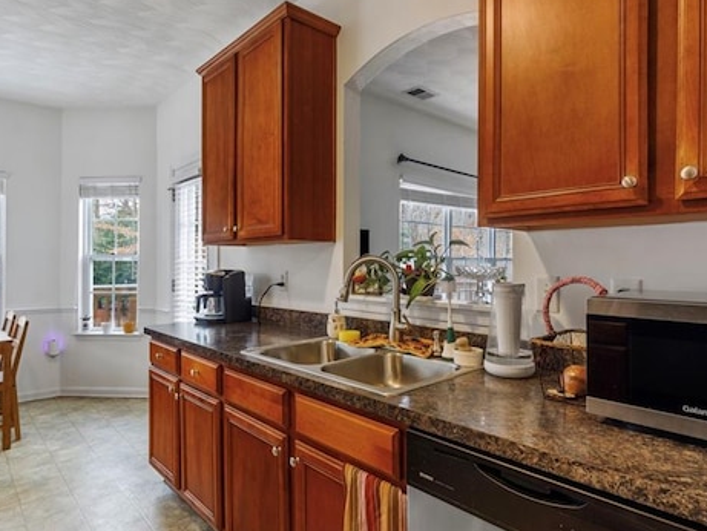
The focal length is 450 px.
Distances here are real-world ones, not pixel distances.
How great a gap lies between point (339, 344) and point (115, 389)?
10.7 ft

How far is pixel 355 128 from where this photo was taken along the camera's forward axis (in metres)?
2.45

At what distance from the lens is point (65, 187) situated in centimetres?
431

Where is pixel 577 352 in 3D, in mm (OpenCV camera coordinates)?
(680, 267, 1427)

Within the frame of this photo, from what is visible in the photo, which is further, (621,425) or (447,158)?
(447,158)

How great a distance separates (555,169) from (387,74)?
2417 millimetres

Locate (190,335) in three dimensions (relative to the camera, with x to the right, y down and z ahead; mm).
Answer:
(-846, 362, 2288)

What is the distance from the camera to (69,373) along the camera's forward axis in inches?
168

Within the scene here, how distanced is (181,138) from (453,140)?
8.23 ft

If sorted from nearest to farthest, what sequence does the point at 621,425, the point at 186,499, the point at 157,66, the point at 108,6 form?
the point at 621,425 → the point at 186,499 → the point at 108,6 → the point at 157,66

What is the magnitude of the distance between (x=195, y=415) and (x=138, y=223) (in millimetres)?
2860

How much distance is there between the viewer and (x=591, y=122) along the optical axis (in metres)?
1.22

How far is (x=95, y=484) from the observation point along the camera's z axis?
102 inches

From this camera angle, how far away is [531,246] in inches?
65.5

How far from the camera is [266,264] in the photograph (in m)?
2.95

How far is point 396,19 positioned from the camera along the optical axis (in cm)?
214

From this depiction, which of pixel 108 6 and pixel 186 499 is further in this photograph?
pixel 108 6

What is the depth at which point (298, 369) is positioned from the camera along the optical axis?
1.58 meters

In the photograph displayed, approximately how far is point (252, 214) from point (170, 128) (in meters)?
2.29

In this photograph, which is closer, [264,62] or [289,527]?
[289,527]

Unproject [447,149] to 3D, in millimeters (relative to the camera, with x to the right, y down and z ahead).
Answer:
(863, -1080, 4359)

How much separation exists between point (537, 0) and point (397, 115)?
2.66 m

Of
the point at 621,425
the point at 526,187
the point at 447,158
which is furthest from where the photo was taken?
the point at 447,158
